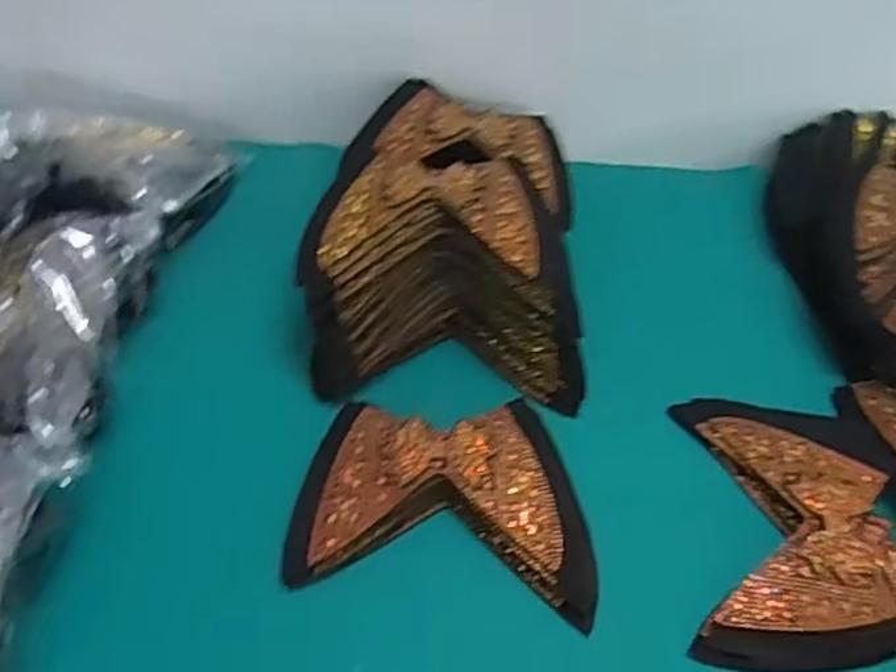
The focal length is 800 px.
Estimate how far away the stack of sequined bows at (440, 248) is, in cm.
72.7
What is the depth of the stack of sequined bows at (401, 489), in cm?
60.0
